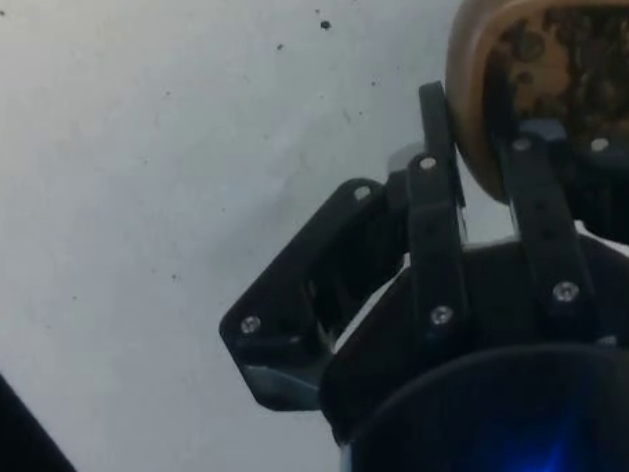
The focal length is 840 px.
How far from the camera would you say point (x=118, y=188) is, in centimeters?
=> Around 50.6 cm
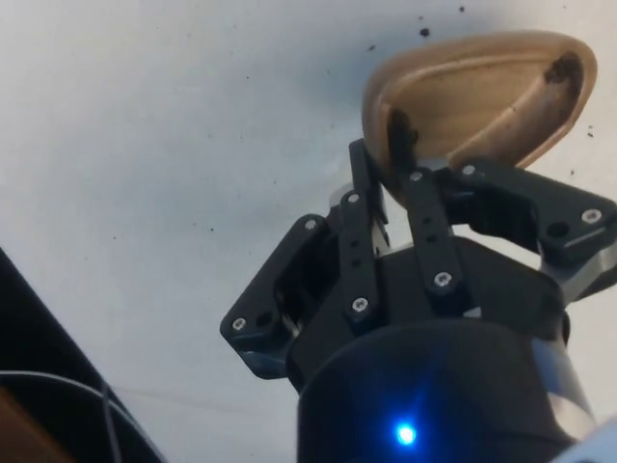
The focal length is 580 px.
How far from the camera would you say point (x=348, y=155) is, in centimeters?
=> Around 36.2 cm
